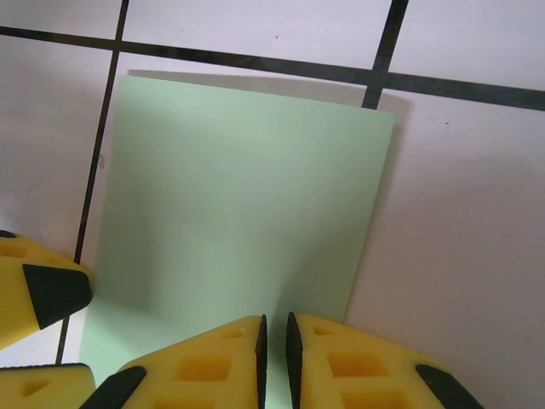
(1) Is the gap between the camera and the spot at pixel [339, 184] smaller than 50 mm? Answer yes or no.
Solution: No.
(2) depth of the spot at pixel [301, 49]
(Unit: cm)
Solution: Maybe 9.2 cm.
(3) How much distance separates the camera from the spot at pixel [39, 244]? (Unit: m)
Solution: 0.151 m.
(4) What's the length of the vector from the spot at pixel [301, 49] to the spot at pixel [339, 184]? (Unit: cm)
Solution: Estimated: 3.9 cm.
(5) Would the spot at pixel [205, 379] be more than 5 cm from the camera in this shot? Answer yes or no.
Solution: Yes.
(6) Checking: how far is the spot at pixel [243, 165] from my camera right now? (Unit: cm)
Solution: It's about 10.1 cm away.
